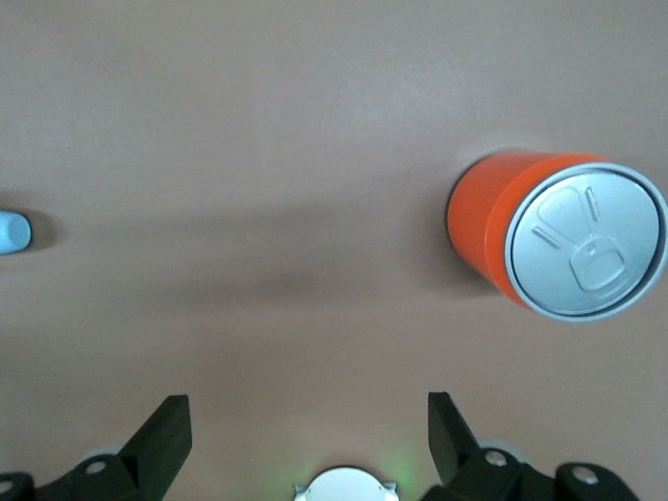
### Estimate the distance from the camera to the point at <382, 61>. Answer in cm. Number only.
54.4

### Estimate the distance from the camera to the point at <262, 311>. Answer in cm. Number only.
64.1

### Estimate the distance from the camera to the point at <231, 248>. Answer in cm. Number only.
61.6

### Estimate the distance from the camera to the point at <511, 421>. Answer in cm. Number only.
68.4

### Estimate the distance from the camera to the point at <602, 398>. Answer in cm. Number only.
66.9

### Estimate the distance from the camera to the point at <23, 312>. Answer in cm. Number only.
64.8

